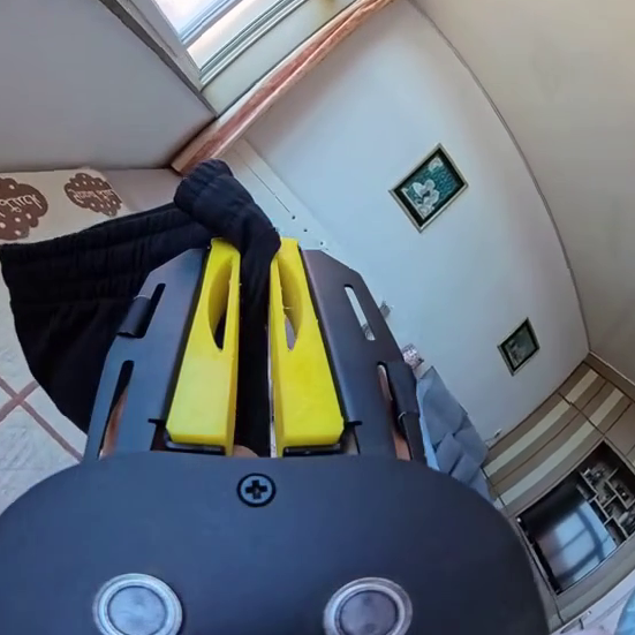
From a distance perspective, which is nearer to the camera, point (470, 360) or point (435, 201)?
point (435, 201)

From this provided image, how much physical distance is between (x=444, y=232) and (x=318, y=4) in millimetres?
2314

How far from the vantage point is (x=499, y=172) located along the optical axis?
285.9 cm

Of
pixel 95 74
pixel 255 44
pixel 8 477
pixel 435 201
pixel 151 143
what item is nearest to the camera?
pixel 8 477

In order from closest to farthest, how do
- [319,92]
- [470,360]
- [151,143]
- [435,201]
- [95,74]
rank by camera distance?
1. [95,74]
2. [151,143]
3. [319,92]
4. [435,201]
5. [470,360]

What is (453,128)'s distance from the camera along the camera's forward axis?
2.602 metres

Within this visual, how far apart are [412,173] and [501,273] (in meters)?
1.562

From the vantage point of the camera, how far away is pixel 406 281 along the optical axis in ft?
10.390

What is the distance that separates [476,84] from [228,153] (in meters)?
2.498

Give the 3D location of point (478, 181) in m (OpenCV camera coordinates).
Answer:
(1.661, -1.227, 2.866)

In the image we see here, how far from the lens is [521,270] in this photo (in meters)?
3.374

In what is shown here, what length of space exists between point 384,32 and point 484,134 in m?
1.363

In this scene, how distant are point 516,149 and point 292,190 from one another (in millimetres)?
2430

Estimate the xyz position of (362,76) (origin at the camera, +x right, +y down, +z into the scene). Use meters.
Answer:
(0.493, -1.999, 2.277)

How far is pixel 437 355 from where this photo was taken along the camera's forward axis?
360.3 centimetres

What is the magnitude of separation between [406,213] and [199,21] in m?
2.337

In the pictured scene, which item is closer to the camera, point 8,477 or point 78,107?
point 8,477

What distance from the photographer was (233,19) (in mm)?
1564

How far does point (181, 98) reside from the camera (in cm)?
124.7

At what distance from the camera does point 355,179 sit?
8.777 feet

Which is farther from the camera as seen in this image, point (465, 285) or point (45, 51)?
point (465, 285)

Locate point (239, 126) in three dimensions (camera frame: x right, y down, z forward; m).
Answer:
(-0.523, -1.357, 1.984)

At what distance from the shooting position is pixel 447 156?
271.1cm
